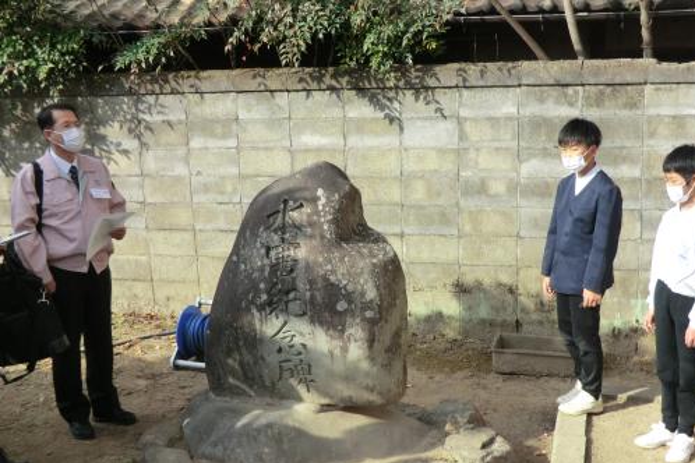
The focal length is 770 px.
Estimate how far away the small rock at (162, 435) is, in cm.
481.2
